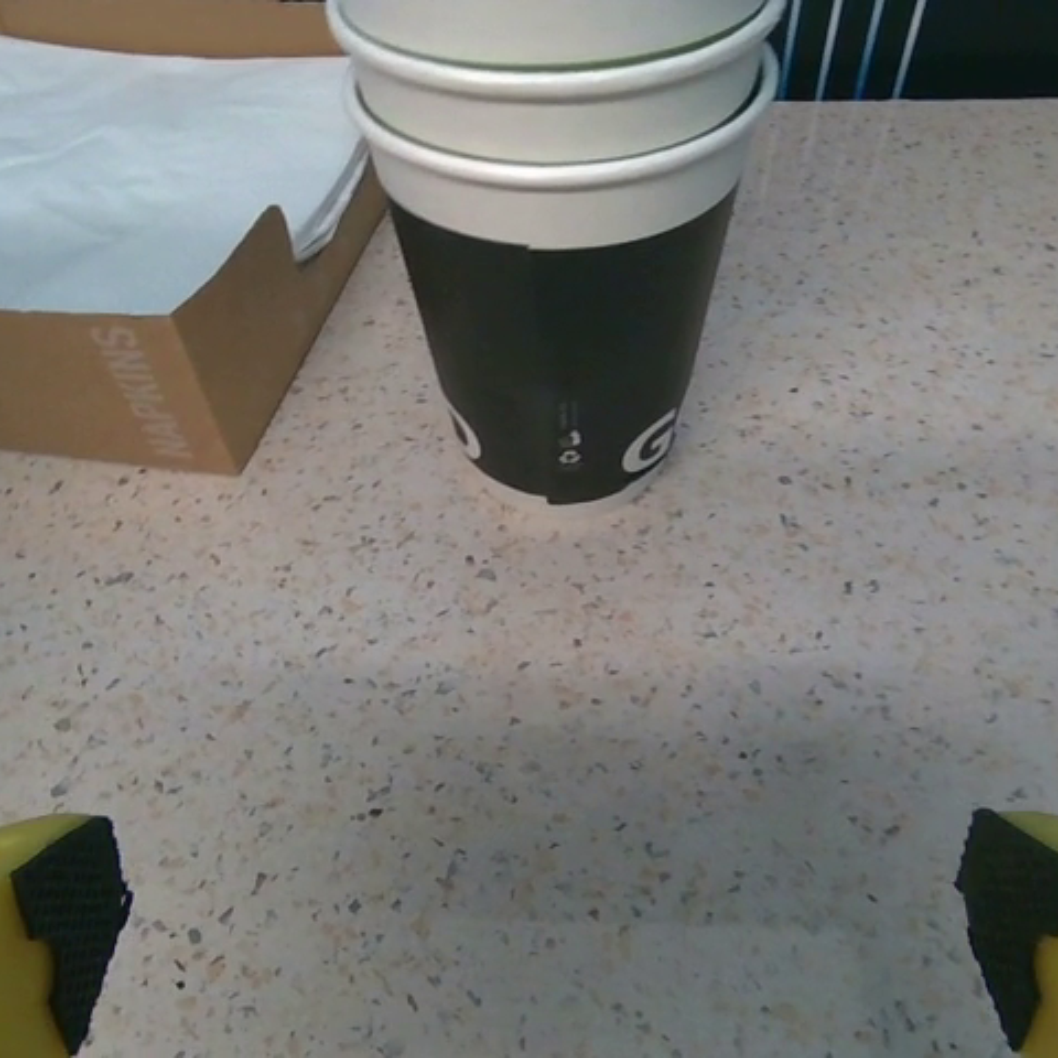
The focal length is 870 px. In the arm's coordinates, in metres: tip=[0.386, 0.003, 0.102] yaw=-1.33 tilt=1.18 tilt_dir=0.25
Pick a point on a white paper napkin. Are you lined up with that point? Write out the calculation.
White paper napkin: pixel (5, 175)
Where the gripper would land if lowered vertically: (552, 1041)
Offset right in the image ≈ -0.184 m
Offset up in the image ≈ 0.258 m
Image right, in the arm's axes = (cos(yaw), sin(yaw)) = (cos(-1.33), sin(-1.33)) = (0.238, -0.971)
Image up, in the arm's axes = (-sin(yaw), cos(yaw)) = (0.971, 0.238)
Move = offset right × image right + offset up × image up = -0.184 × (0.238, -0.971) + 0.258 × (0.971, 0.238) = (0.207, 0.240) m
New position = tip + move = (0.386, 0.003) + (0.207, 0.240) = (0.593, 0.243) m
Length of the move = √(0.207² + 0.240²) = 0.317 m
Lined up (within 0.02 m)? 0.317 ≥ 0.02, so no
